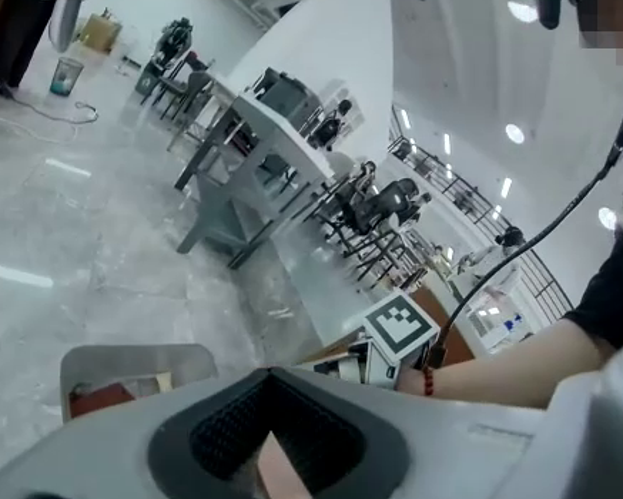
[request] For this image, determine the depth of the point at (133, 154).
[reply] around 116.8 cm
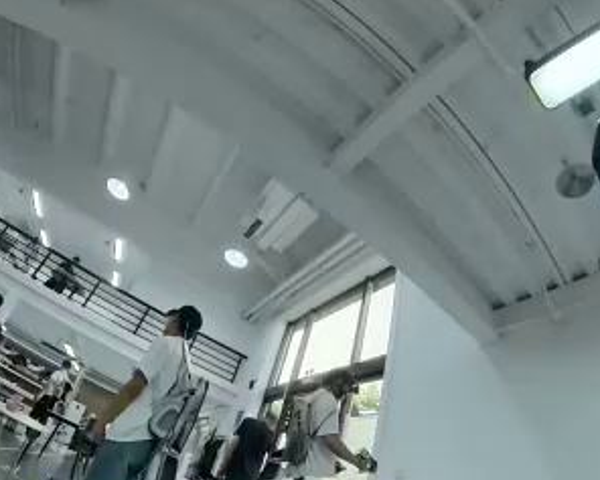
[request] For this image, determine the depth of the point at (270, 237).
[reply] around 628.7 cm
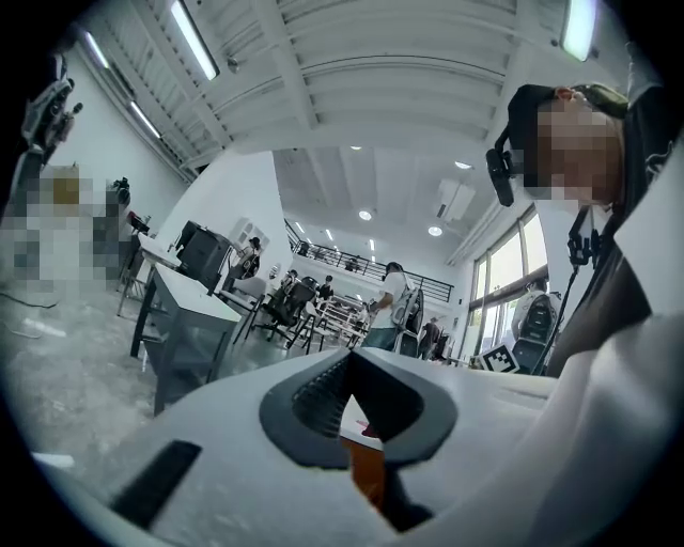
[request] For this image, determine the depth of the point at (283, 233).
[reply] around 529.3 cm
